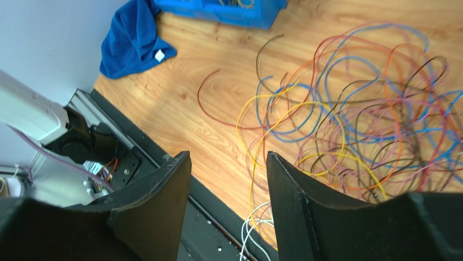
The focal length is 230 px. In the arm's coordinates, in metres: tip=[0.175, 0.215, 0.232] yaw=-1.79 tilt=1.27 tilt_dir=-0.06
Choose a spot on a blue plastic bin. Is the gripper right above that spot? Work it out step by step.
Blue plastic bin: pixel (256, 17)
Spot straight below the gripper: (300, 188)
Error right in the picture ≈ -0.033 m
Error up in the picture ≈ 0.280 m
Picture right, in the arm's axes = (cos(yaw), sin(yaw)) = (cos(-1.79), sin(-1.79)) = (-0.217, -0.976)
Picture up, in the arm's axes = (-sin(yaw), cos(yaw)) = (0.976, -0.217)
Move = error right × picture right + error up × picture up = -0.033 × (-0.217, -0.976) + 0.280 × (0.976, -0.217) = (0.280, -0.029) m
New position = tip + move = (0.175, 0.215) + (0.280, -0.029) = (0.455, 0.186) m
Length of the move = √(0.280² + (-0.029)²) = 0.281 m
Lined up (within 0.02 m)? 0.281 ≥ 0.02, so no
